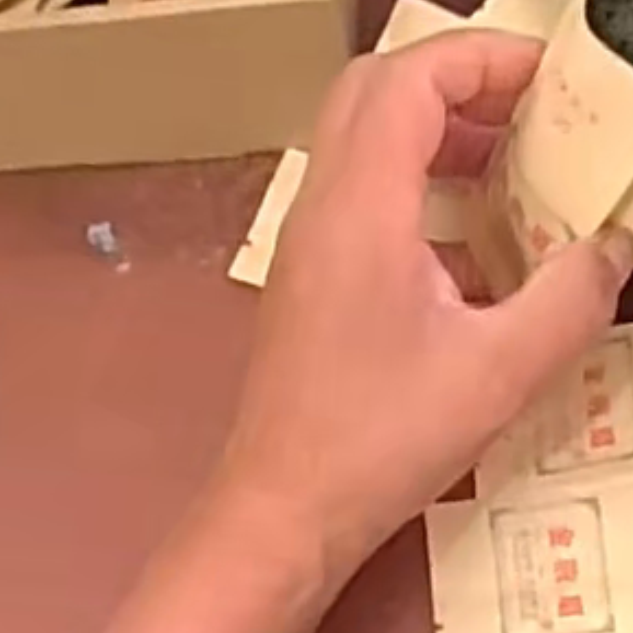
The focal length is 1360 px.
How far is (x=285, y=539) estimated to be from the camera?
1.092 feet

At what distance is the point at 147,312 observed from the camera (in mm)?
451

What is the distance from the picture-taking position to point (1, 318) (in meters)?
0.455

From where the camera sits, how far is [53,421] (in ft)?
1.453

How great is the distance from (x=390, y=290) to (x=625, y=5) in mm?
90

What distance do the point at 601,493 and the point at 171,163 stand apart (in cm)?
18.3

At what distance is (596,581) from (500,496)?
0.039 meters

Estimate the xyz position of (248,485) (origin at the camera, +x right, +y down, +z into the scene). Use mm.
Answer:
(-17, 42, 334)

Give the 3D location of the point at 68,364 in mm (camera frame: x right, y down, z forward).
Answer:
(-80, 16, 448)

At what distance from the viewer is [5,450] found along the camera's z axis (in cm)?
44.1

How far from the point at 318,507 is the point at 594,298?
8.7 cm

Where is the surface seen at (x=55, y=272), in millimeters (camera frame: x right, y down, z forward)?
(-86, -14, 458)

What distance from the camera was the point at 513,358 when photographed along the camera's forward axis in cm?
33.7

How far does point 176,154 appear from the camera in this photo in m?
0.472

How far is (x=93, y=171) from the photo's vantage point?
0.468m

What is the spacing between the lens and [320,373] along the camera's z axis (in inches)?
13.18
